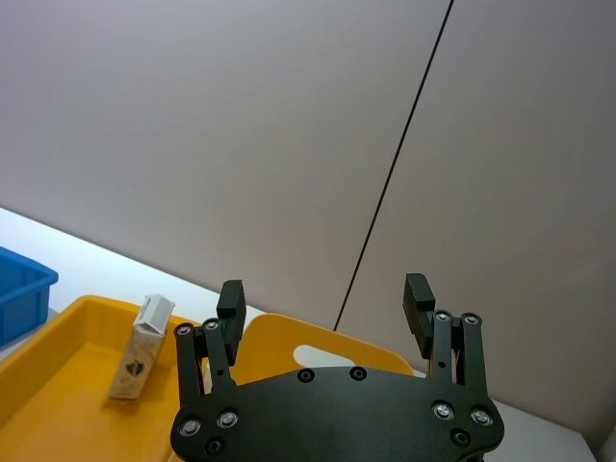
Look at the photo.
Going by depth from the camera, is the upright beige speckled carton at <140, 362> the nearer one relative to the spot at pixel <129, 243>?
Yes
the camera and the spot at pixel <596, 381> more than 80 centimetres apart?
No
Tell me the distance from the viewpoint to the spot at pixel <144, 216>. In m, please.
Estimated at 0.666 metres.
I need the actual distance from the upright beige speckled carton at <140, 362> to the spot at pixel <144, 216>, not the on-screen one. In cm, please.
About 32.6 centimetres.
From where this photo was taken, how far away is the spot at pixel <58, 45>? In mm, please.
Around 585 millimetres.
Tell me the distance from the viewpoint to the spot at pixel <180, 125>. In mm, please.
The spot at pixel <180, 125> sits about 595 millimetres away.
